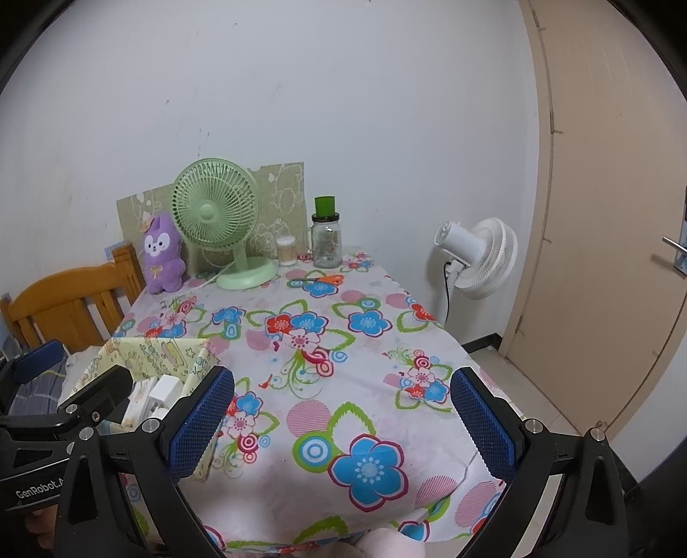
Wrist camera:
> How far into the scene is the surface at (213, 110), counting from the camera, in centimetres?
Depth: 53.5 cm.
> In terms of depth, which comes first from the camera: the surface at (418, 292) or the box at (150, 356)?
The nearer one is the box at (150, 356).
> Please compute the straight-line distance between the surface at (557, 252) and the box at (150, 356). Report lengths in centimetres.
Somewhere around 139.0 cm.
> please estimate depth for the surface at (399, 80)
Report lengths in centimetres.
Maybe 61.6 cm.
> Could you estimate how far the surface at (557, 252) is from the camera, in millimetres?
Maybe 873 mm.
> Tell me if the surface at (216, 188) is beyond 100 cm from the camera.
no
